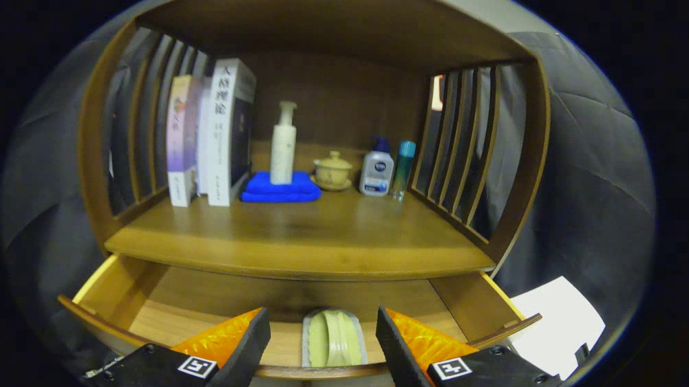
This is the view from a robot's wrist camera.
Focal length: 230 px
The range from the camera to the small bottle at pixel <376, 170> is 448 mm.
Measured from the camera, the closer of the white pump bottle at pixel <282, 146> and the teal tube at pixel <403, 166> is the white pump bottle.
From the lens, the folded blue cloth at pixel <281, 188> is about 365 mm away.
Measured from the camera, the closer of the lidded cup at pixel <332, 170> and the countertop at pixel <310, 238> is the countertop.
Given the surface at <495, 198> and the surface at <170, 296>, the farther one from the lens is the surface at <495, 198>.
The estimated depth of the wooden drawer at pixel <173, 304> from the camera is 215 mm.
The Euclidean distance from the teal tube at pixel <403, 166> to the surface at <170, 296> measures 509 mm.
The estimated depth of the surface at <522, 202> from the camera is 225 mm.
